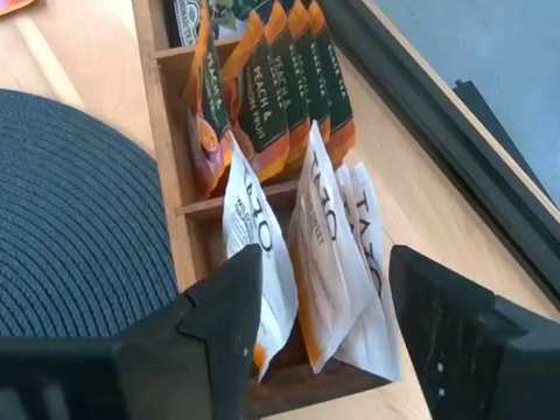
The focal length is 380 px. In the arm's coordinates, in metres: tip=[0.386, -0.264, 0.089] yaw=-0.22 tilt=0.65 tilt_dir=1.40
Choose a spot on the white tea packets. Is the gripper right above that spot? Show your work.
White tea packets: at (317, 238)
Where the gripper would land: (322, 279)
Gap right in the picture ≈ -0.002 m
Gap up in the picture ≈ 0.013 m
Picture right, in the arm's axes = (cos(yaw), sin(yaw)) = (cos(-0.22), sin(-0.22)) = (0.976, -0.218)
Picture up, in the arm's axes = (-sin(yaw), cos(yaw)) = (0.218, 0.976)
Move = gap right * picture right + gap up * picture up = -0.002 * (0.976, -0.218) + 0.013 * (0.218, 0.976) = (0.001, 0.013) m
Target = tip + move = (0.386, -0.264) + (0.001, 0.013) = (0.387, -0.251) m
Length of the move = sqrt(0.001^2 + 0.013^2) = 0.013 m
Lined up (within 0.02 m)? 0.013 < 0.02, so yes
